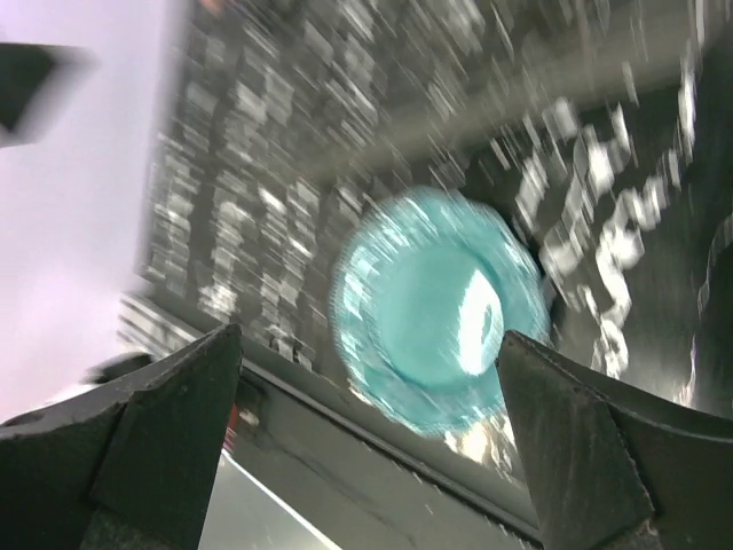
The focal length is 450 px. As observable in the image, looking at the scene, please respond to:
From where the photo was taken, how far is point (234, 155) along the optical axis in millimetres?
601

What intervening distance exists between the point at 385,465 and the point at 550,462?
359 millimetres

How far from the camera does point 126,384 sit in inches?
3.78

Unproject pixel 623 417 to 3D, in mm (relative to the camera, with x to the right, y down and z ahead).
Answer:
(43, 24, 76)

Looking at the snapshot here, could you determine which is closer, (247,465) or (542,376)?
(542,376)

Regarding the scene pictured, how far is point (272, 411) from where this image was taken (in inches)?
21.26

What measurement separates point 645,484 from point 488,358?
0.303 m

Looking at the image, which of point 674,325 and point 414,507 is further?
point 414,507

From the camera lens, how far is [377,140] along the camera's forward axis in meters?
0.452

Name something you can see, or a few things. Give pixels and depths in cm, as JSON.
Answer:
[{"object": "teal plate", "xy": [435, 311], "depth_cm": 39.9}]

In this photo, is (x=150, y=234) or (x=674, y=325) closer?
(x=674, y=325)

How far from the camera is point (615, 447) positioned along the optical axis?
0.077 metres

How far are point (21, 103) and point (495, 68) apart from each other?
0.343 metres

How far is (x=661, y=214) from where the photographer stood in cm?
30.1

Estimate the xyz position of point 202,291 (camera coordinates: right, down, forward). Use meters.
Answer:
(-0.243, 0.017, 0.643)

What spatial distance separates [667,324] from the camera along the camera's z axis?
29.8cm

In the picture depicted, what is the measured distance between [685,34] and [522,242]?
0.171 meters

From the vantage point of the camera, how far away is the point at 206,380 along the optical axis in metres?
0.118
